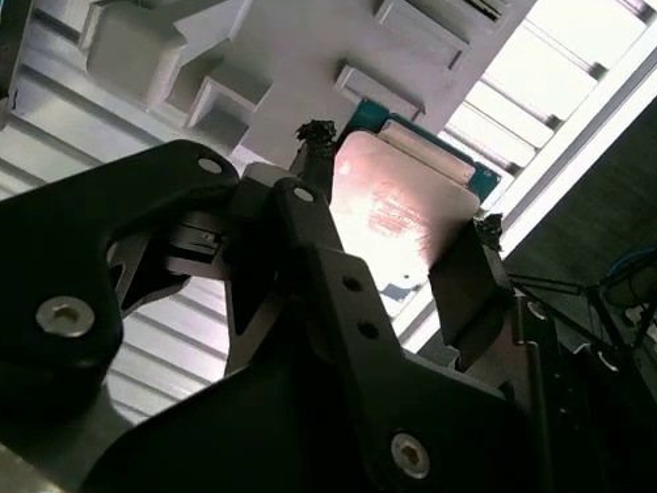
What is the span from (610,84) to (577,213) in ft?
3.525

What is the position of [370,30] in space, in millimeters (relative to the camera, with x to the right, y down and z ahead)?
(25, -129, 308)

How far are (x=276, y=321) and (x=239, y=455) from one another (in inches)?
1.32

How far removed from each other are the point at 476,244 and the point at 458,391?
65mm

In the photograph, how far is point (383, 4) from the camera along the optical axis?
28.8 cm

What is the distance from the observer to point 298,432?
2.67 inches

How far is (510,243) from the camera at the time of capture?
0.381 meters

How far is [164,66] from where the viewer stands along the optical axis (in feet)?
0.637

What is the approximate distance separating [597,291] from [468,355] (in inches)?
50.32

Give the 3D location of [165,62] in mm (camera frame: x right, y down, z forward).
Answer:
(-60, -68, 193)

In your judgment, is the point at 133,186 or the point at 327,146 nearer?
the point at 133,186

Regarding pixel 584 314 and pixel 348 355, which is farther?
pixel 584 314

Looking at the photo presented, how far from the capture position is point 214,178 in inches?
4.10

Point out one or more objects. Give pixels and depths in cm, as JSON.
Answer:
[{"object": "cpu", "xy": [399, 202], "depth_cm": 14.5}]

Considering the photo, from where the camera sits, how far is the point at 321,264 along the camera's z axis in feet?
0.286

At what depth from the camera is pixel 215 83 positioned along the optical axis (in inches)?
11.68

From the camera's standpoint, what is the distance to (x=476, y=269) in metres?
0.134

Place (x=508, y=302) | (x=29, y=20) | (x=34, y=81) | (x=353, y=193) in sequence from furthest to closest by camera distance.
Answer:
(x=34, y=81)
(x=29, y=20)
(x=353, y=193)
(x=508, y=302)
